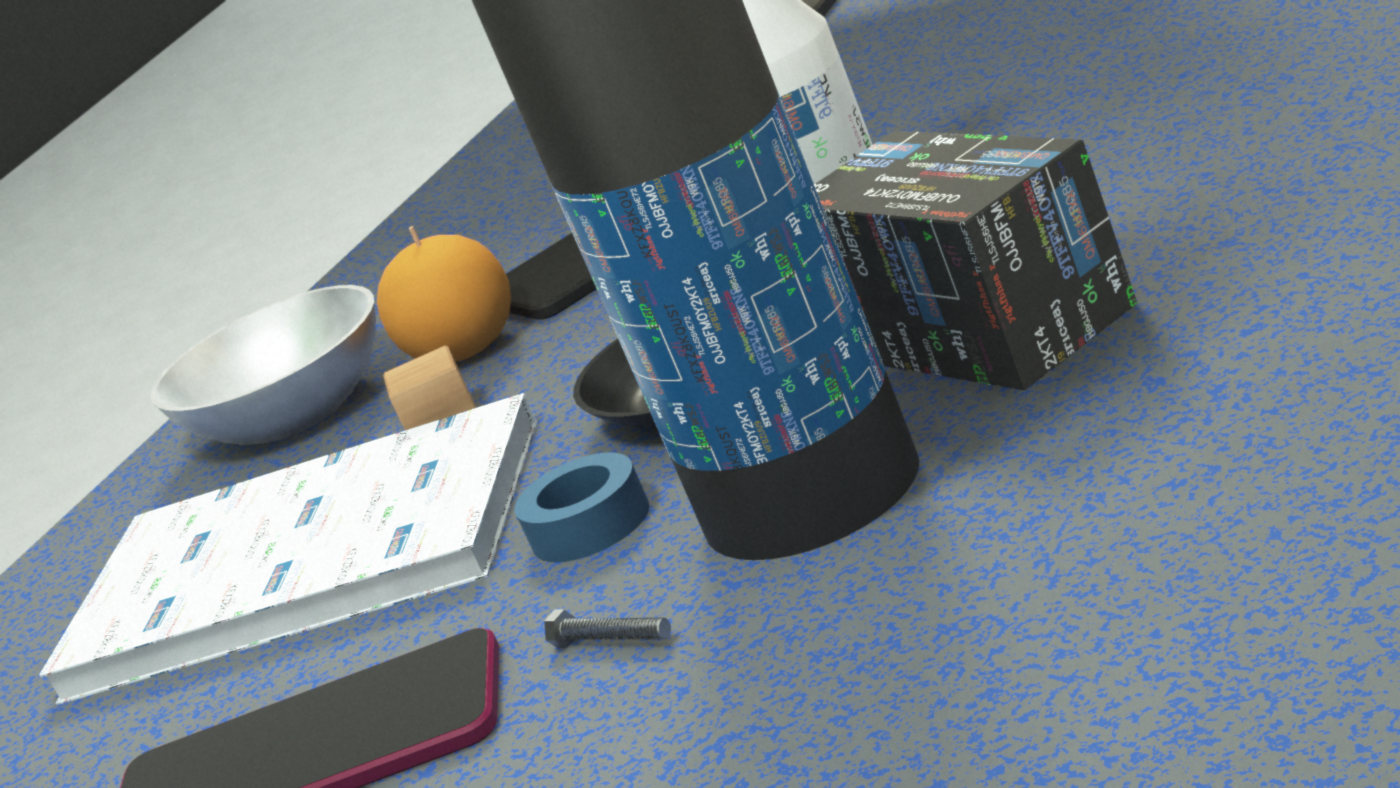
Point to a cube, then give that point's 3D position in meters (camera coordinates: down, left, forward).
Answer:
[428, 389], at (-0.002, 0.124, 1.082)

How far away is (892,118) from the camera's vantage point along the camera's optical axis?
4.136 ft

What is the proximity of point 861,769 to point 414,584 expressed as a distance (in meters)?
0.28

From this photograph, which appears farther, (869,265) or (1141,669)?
(869,265)

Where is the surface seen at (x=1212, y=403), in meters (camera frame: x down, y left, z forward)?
(0.003, -0.185, 0.856)

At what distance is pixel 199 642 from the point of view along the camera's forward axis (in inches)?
38.62

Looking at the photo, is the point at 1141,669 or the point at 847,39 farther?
the point at 847,39

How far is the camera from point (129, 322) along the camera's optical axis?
400.2 cm

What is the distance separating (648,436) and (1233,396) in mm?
269

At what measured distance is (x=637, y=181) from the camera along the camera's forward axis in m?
0.81

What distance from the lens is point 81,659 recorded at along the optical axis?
3.253 feet

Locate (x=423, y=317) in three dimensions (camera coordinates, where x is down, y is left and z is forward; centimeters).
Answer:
(-3.7, 13.4, 114.7)

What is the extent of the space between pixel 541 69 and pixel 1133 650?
0.28m

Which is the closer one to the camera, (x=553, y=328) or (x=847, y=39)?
(x=553, y=328)

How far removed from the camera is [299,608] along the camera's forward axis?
0.97m

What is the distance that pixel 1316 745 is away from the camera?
2.168 feet

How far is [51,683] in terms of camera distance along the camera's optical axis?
99.7cm

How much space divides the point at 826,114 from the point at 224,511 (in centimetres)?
32.7
